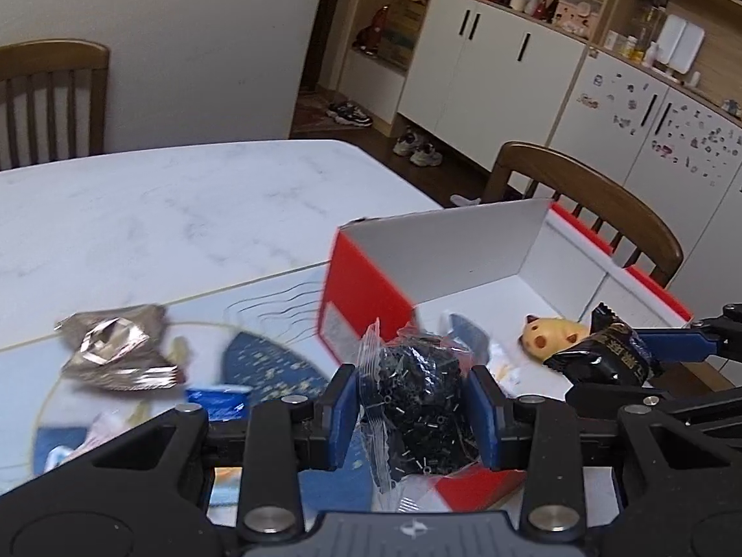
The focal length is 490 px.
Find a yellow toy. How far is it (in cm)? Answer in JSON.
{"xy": [545, 336], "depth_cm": 44.3}
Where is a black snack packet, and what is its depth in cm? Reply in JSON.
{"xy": [613, 356], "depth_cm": 21.5}
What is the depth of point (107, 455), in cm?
7.0
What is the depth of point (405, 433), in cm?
13.9
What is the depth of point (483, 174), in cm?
272.7
